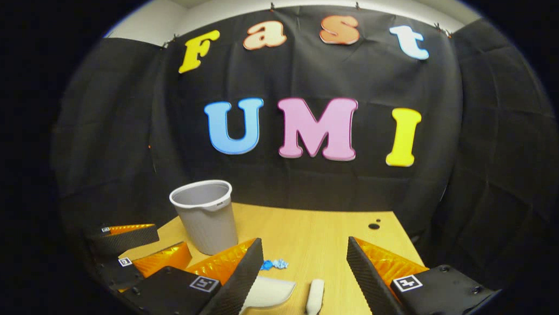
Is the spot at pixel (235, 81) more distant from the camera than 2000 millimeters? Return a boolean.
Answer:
False
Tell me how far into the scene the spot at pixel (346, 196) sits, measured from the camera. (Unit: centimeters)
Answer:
78.6 centimeters
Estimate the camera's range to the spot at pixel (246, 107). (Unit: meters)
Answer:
0.799 meters
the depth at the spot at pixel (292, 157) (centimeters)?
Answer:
80.1 centimeters
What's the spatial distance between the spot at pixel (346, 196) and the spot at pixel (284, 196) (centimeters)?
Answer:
31.6 centimeters
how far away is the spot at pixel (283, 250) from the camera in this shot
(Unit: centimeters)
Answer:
50.5 centimeters
